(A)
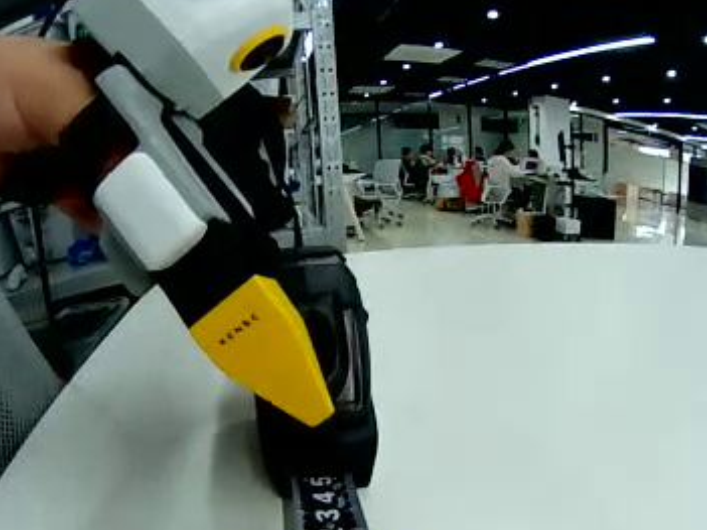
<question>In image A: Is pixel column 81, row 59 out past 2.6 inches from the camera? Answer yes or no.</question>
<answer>yes</answer>
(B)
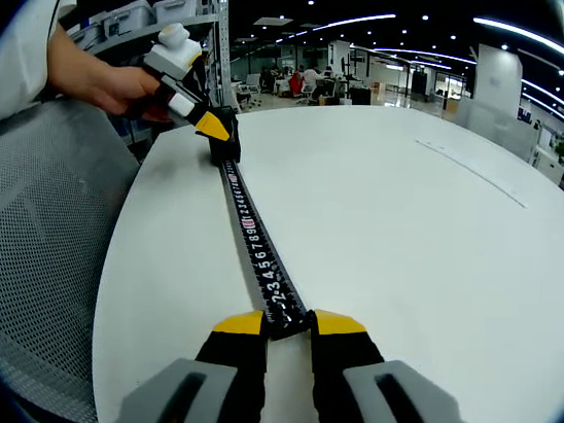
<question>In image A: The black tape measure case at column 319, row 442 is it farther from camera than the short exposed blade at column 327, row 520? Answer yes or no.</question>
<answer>yes</answer>
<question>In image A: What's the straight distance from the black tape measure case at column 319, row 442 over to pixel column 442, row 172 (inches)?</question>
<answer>~230.0 inches</answer>
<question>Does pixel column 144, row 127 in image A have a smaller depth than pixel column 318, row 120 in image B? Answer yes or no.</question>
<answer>yes</answer>
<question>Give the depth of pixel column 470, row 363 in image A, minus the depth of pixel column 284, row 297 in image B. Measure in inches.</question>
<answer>4.6 inches</answer>
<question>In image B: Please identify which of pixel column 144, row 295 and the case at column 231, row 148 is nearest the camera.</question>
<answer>pixel column 144, row 295</answer>
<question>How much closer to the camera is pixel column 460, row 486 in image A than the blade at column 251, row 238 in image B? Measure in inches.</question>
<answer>1.2 inches</answer>
